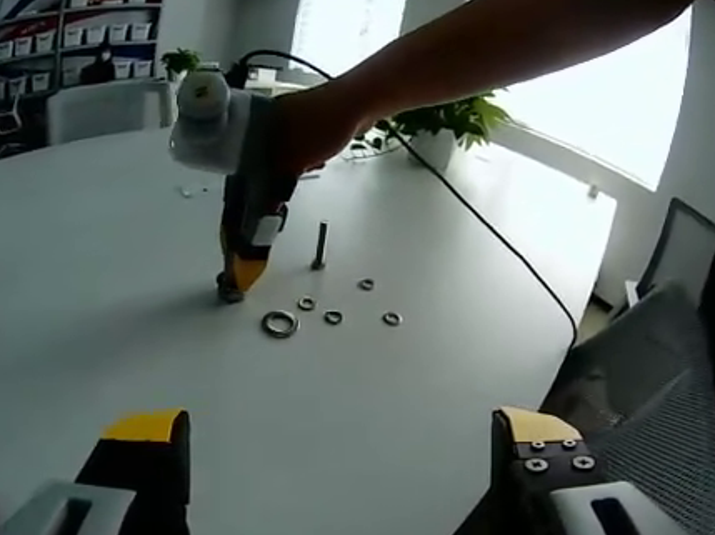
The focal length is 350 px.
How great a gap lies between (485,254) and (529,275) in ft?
0.276

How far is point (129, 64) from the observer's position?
358.5cm

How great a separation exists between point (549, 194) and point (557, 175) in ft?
2.056

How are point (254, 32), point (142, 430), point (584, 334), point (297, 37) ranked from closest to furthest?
point (142, 430), point (584, 334), point (297, 37), point (254, 32)

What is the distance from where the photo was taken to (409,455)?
241 millimetres

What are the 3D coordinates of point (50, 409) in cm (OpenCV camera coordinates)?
(-24.0, 11.6, 18.3)

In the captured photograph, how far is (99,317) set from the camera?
28.1 centimetres

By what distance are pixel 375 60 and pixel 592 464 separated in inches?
10.98

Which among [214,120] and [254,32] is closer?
[214,120]

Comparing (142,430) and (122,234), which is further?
(122,234)

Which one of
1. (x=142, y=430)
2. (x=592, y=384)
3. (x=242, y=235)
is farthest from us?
(x=592, y=384)

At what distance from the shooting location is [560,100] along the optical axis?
210.0cm

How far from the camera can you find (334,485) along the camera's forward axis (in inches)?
8.24

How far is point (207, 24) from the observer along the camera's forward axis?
165.89 inches

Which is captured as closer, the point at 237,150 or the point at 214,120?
the point at 214,120

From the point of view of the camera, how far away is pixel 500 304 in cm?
44.8

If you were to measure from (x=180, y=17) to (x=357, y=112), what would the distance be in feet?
18.779

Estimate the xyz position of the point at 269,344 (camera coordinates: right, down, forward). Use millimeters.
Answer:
(-81, 71, 313)

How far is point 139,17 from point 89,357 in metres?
5.503

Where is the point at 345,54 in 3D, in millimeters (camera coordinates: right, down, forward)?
(-93, -2441, 3517)

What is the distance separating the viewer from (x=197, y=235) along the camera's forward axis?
1.460ft

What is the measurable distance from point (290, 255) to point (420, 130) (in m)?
0.696

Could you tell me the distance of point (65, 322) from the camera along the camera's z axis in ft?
0.854
